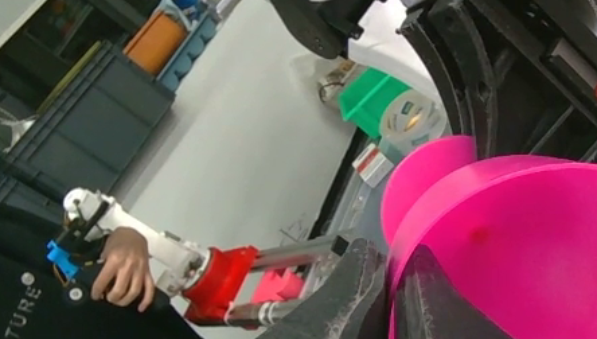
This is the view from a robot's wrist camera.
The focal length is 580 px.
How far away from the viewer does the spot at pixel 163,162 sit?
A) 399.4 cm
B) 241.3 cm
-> B
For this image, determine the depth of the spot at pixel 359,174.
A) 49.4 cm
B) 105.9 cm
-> B
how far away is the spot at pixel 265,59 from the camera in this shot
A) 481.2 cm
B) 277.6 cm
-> B
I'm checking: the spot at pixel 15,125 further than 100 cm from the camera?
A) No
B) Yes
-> B
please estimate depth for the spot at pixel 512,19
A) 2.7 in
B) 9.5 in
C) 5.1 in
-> B
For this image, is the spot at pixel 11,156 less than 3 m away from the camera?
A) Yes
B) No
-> A
